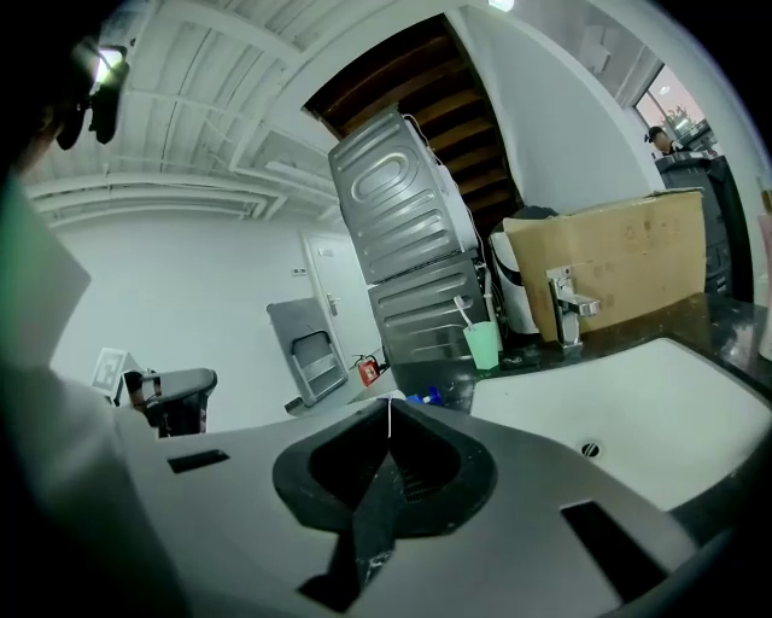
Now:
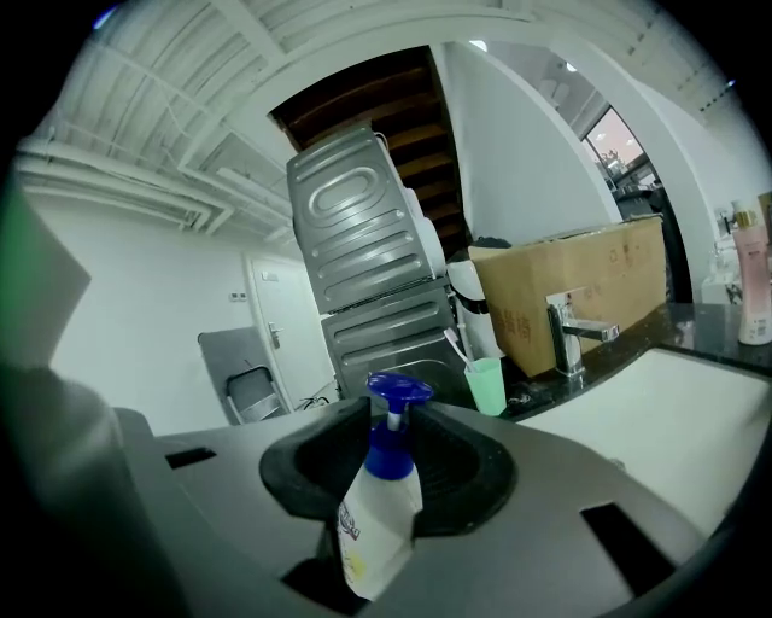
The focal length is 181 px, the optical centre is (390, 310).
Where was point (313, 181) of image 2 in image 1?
[352, 170]
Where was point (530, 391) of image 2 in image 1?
[524, 355]
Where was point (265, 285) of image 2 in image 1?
[322, 260]
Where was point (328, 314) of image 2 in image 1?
[373, 284]
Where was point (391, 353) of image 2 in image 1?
[426, 317]
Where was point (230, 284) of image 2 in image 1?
[291, 261]
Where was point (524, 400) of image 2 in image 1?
[515, 361]
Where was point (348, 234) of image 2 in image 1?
[386, 215]
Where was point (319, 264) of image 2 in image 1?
[364, 243]
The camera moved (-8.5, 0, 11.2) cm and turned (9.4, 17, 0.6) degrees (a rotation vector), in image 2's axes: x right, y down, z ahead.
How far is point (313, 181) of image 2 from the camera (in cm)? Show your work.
Same point in image 1: (352, 170)
Lens distortion: too large to triangulate
Depth ≈ 68.0 cm
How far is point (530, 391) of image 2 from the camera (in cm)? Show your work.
Same point in image 1: (524, 355)
Lens distortion: too large to triangulate
Depth ≈ 29.3 cm
